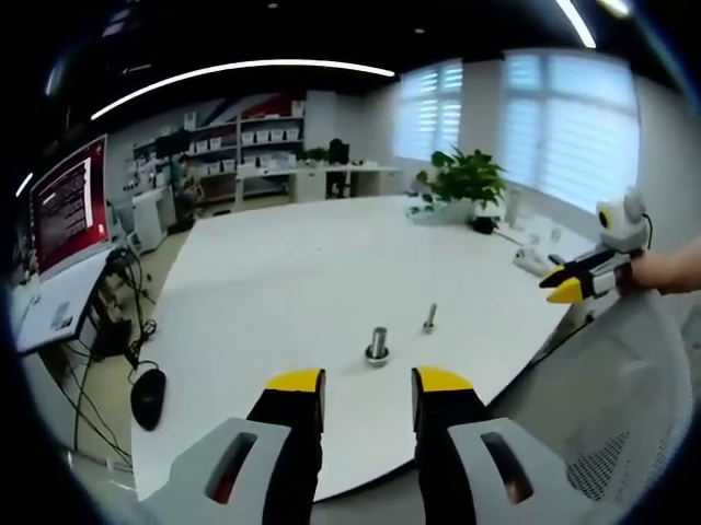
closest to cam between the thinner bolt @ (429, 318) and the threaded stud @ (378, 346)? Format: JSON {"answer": "threaded stud"}
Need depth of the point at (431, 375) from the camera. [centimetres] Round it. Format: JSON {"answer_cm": 9}
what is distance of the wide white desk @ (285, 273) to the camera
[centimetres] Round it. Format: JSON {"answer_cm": 56}
